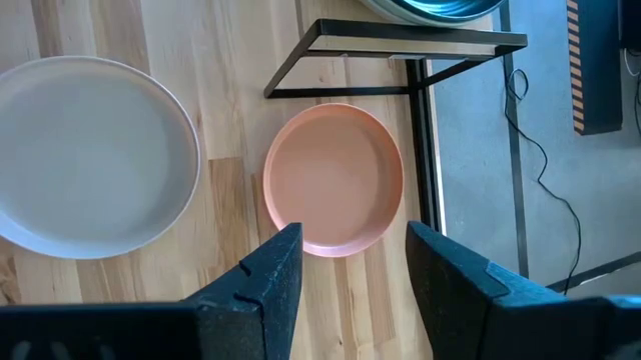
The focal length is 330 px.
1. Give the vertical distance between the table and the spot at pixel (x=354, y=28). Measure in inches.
Roughly 7.1 inches.
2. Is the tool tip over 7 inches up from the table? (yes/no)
Yes.
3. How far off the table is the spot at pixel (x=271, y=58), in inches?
Roughly 0.0 inches.
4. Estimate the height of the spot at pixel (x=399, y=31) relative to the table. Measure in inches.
Roughly 7.1 inches.
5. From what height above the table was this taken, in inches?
Roughly 14.9 inches.
